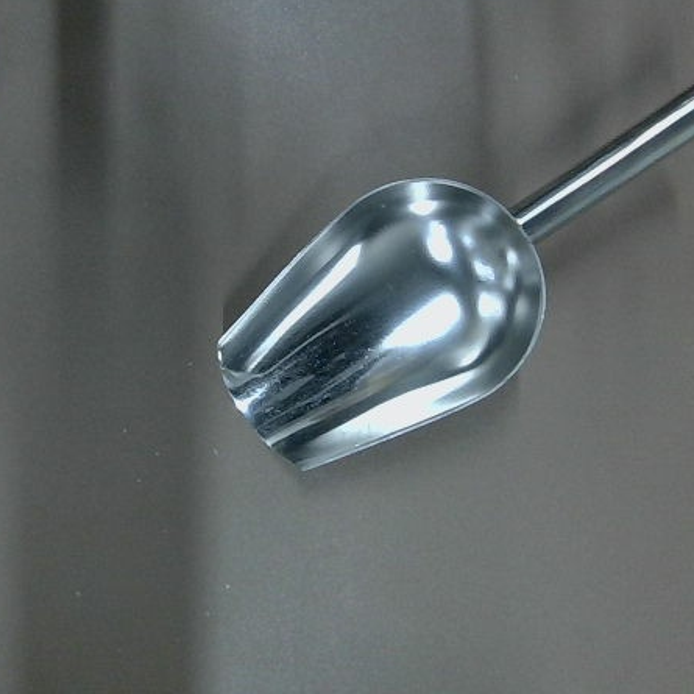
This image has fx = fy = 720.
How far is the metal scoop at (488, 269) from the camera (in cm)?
30.1
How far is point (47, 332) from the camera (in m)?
0.34
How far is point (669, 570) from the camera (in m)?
0.34
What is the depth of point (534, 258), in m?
0.30
